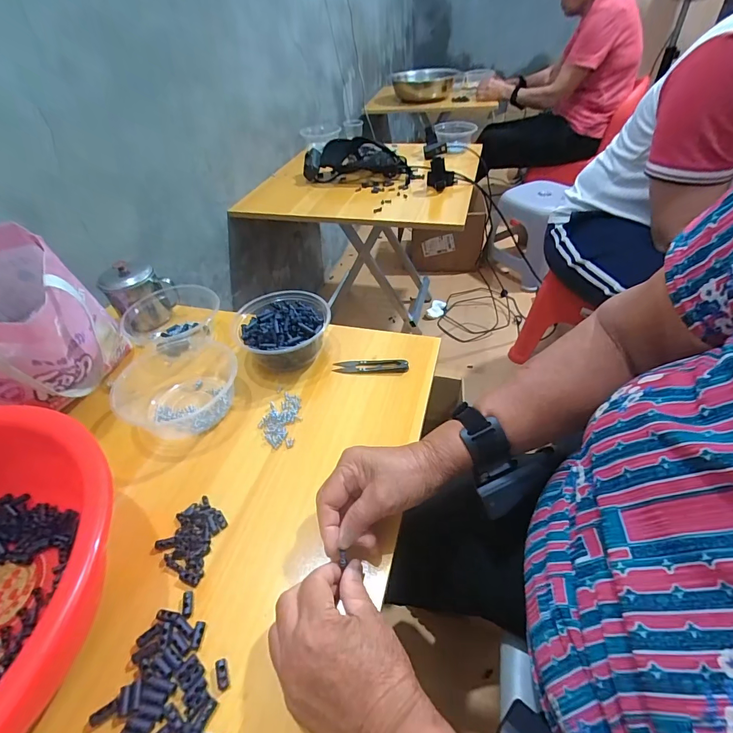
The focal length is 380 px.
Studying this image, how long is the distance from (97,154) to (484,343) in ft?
3.504

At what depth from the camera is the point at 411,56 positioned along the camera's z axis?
158.4 centimetres

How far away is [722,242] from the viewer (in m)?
0.218

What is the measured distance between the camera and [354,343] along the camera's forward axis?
556 millimetres

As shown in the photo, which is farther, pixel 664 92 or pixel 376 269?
pixel 376 269

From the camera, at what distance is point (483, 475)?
34.7 cm

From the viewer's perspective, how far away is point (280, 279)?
117.2 cm

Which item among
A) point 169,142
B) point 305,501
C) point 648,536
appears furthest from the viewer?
point 169,142

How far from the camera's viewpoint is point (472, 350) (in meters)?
1.228

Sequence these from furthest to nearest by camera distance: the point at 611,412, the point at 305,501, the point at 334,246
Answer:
1. the point at 334,246
2. the point at 305,501
3. the point at 611,412

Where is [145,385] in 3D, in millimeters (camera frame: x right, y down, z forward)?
(-305, 27, 526)

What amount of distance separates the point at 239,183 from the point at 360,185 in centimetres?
29.7

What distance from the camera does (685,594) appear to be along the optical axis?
18.4 cm

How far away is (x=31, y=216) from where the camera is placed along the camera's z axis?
1.744 ft

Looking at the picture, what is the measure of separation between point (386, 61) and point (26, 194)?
1.495 metres

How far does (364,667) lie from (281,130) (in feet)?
3.782

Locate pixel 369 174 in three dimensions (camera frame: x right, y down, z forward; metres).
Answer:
(0.007, -0.494, 0.982)

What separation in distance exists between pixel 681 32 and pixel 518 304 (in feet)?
4.903

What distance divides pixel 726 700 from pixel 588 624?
82 millimetres

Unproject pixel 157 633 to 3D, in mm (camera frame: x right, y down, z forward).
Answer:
(-171, 219, 312)

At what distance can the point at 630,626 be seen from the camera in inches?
7.75

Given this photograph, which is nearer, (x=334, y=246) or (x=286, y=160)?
(x=286, y=160)

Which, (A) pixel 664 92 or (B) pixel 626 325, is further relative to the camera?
(A) pixel 664 92
